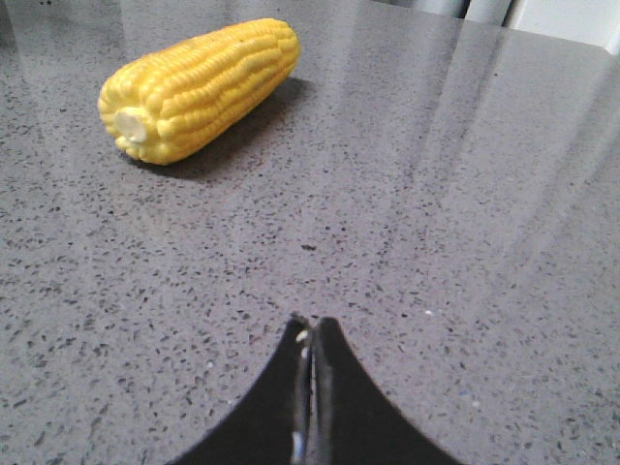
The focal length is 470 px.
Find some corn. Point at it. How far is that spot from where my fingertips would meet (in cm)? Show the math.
Where the fingertips would meet: at (316, 351), depth: about 11.7 cm
Corn: at (200, 87), depth: about 22.4 cm
Forward = object depth - fingertip depth = 22.4 - 11.7 = 10.7 cm
Right of the fingertips: about -5.4 cm
Down from the fingertips: about -9.5 cm
Straight-line distance = sqrt(forward^2 + right^2 + down^2) = sqrt(10.7^2 + (-5.4)^2 + (-9.5)^2) = 15.3 cm
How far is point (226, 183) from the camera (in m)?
0.235
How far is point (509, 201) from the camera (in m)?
0.265
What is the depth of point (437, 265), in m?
0.210
